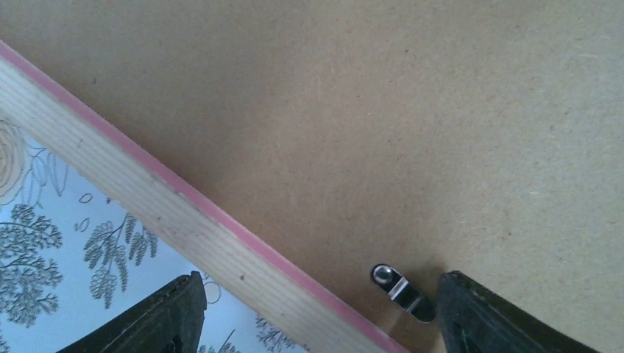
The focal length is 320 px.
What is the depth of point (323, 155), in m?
0.101
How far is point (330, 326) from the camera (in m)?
0.098
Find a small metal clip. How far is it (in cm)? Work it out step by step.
Position in the image: (406, 296)
Edge pixels: (374, 267), (432, 320)
Apparent size = √((432 - 374)² + (320 - 267)²) = 79 px
Actual size ≈ 2.5 cm
Distance = focal length · actual size / apparent size = 320 · 2.5 / 79 = 10.1 cm
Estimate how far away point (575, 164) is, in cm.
9.6
